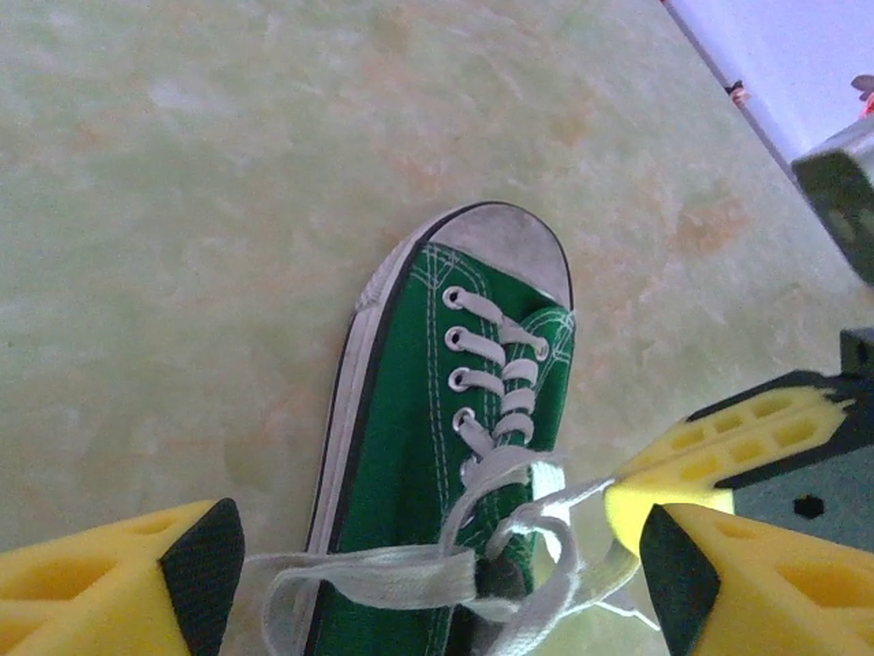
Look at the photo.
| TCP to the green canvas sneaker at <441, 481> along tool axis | 5.5 cm |
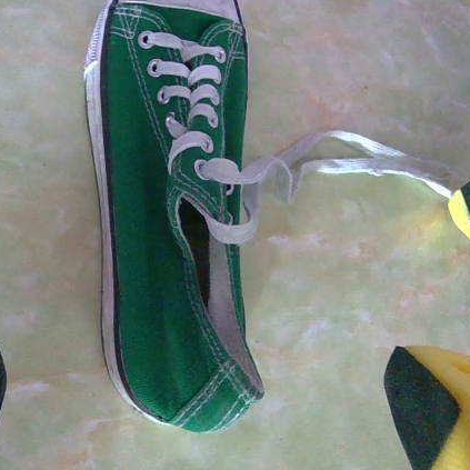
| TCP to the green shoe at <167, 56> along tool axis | 16.9 cm |
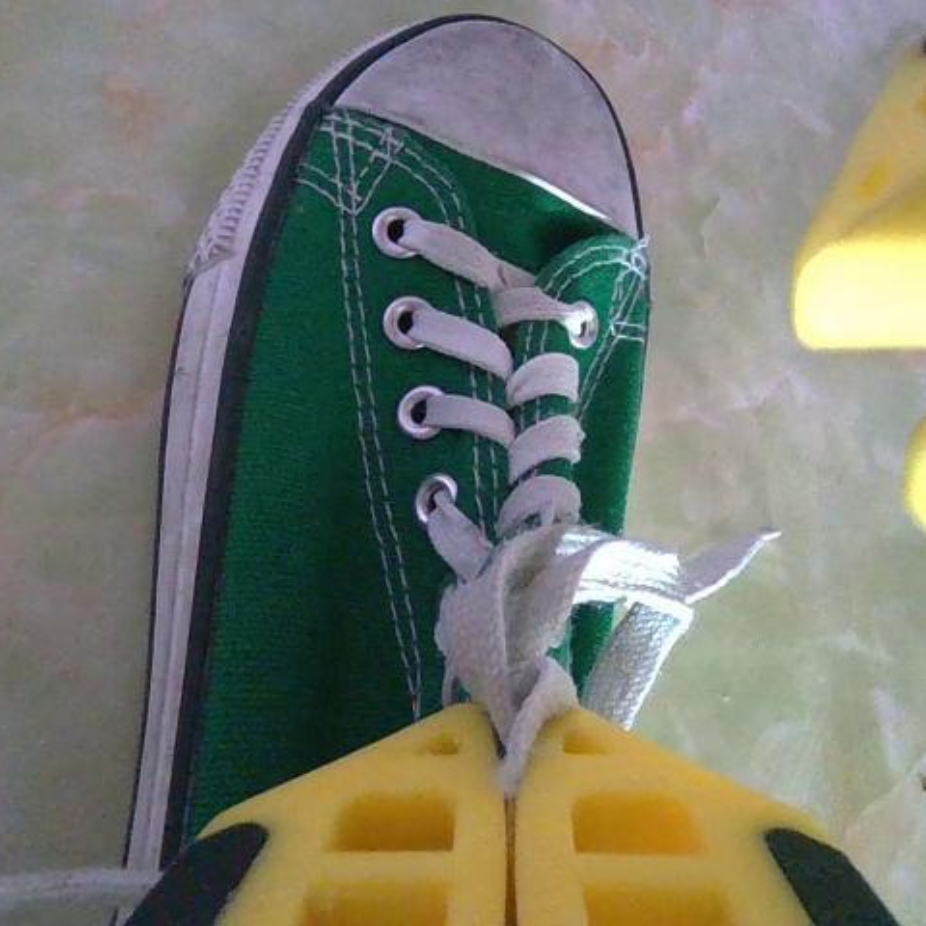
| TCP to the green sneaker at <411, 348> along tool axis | 5.3 cm |
